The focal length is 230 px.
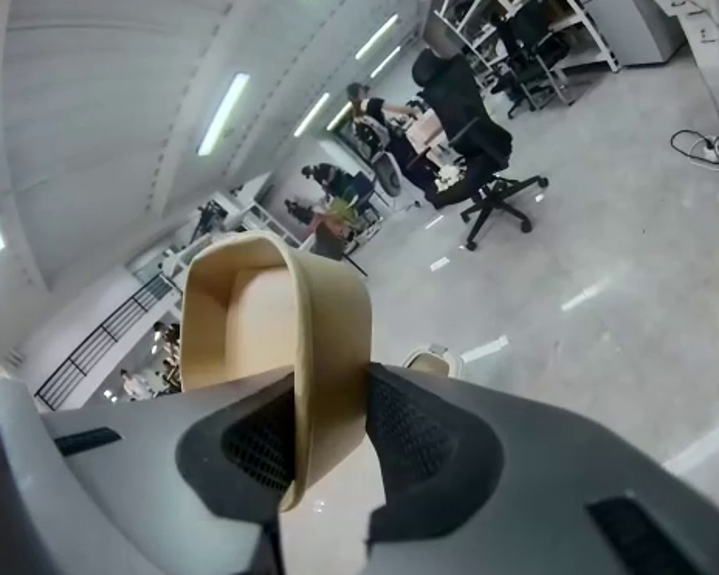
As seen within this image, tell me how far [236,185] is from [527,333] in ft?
16.675

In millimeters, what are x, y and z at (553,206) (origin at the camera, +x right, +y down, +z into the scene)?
(1088, -399, 1050)

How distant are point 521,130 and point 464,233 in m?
1.380

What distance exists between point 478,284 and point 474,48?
4.135 m

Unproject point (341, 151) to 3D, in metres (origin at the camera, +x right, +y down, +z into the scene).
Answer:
(-0.338, -2.766, 4.236)

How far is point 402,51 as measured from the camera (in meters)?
3.301

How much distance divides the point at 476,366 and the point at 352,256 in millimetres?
2637

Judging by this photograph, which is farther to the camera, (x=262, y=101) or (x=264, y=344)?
(x=262, y=101)

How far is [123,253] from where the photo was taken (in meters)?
2.168

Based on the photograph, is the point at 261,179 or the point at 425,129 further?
the point at 261,179

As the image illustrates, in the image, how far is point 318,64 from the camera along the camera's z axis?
2.940 metres

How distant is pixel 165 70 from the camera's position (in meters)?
1.095

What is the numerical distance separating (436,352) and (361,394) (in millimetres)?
643

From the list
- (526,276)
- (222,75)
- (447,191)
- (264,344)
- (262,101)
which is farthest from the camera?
(262,101)

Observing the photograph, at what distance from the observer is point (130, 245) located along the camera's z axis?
89.29 inches

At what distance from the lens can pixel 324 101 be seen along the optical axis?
386.4cm

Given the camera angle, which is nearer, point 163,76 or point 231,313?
point 231,313

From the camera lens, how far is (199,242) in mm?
2544

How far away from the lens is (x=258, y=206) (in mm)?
3716

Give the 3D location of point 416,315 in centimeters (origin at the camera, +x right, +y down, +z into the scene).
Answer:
(36.1, 18.2, 150.1)

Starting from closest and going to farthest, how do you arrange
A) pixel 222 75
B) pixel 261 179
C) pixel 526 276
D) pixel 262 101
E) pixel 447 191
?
pixel 526 276, pixel 447 191, pixel 222 75, pixel 262 101, pixel 261 179

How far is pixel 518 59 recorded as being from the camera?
1509mm

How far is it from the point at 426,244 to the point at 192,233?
4072mm
